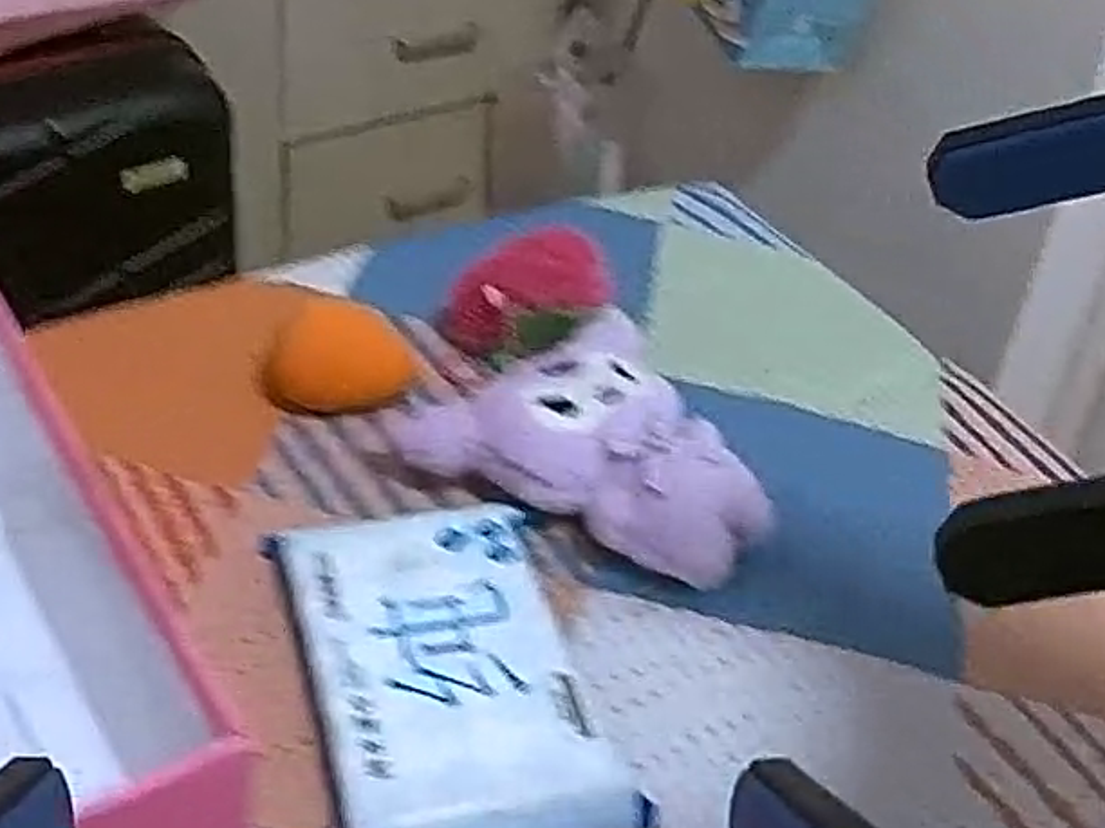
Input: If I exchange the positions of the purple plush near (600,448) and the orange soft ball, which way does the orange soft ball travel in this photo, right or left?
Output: Right.
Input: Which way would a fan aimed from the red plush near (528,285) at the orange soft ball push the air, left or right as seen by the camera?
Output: Left.
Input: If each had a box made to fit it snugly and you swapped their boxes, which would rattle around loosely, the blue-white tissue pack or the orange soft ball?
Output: The orange soft ball.
